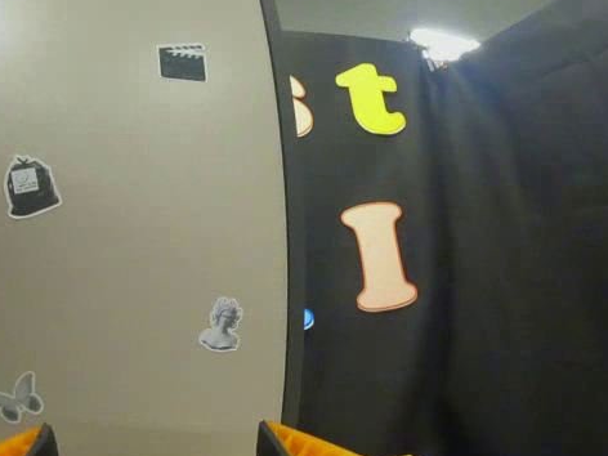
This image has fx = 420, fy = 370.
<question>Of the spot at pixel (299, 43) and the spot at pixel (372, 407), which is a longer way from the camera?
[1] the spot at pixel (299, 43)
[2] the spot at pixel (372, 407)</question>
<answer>1</answer>
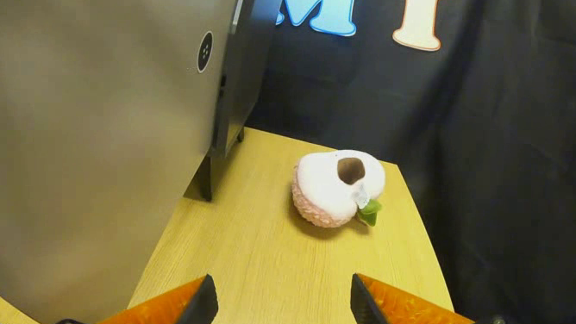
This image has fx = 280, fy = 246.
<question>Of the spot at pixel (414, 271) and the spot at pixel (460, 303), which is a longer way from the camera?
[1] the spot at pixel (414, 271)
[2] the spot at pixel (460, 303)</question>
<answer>2</answer>
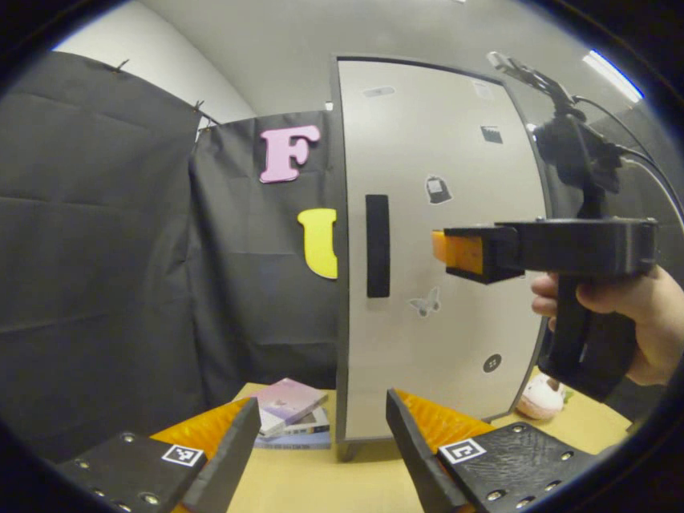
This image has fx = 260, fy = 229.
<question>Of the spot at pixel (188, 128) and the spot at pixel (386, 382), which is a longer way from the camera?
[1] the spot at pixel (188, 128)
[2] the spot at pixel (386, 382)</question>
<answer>1</answer>
